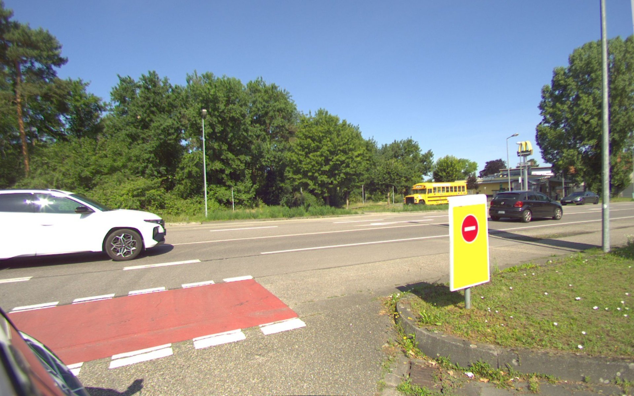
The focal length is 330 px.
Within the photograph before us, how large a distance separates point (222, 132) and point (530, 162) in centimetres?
4093

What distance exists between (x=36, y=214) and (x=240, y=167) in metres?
30.7

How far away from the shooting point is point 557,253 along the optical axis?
6.64m

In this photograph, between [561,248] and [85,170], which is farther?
[85,170]

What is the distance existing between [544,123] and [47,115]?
74.0m

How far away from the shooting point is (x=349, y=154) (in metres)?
29.2

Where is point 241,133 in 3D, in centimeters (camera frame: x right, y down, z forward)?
(-697, -609, 3250)

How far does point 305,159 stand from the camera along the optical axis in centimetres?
3105

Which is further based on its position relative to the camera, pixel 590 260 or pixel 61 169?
pixel 61 169

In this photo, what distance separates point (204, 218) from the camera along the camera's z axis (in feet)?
73.4

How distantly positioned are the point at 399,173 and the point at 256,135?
21.3 m

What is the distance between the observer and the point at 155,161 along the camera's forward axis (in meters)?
32.6

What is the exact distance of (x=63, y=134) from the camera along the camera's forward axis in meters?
38.4

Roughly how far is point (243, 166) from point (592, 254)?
30512 millimetres

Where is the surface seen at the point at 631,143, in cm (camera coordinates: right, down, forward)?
(5376, -871, 5544)

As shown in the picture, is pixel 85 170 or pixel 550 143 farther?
pixel 550 143

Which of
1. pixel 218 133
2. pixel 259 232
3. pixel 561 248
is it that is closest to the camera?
pixel 561 248

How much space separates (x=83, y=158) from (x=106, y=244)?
24.9 metres

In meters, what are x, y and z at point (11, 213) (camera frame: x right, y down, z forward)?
(-6.03, 0.32, 6.61)

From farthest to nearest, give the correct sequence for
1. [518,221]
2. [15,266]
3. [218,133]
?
[218,133] > [518,221] > [15,266]

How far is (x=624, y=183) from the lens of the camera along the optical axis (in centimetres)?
6360

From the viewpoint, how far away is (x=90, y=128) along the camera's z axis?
41.3 meters

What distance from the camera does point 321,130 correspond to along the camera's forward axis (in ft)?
99.7
